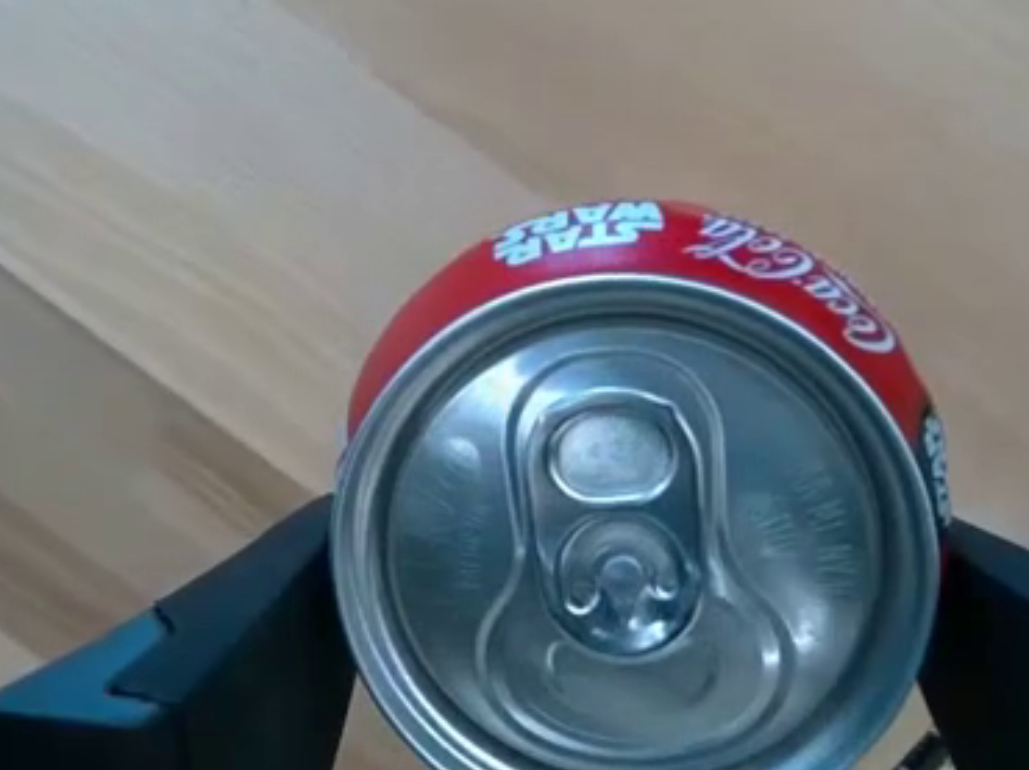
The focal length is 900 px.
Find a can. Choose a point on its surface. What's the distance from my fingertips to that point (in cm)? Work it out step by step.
Where the fingertips would meet: at (653, 538), depth: about 10.9 cm
Can: at (643, 510), depth: about 8.2 cm
Forward = object depth - fingertip depth = 8.2 - 10.9 = -2.7 cm
Right of the fingertips: about -0.3 cm
Down from the fingertips: about -0.7 cm
Distance = sqrt(forward^2 + right^2 + down^2) = sqrt((-2.7)^2 + (-0.3)^2 + (-0.7)^2) = 2.8 cm
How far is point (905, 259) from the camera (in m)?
0.198
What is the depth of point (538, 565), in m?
0.084
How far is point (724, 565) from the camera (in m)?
0.082
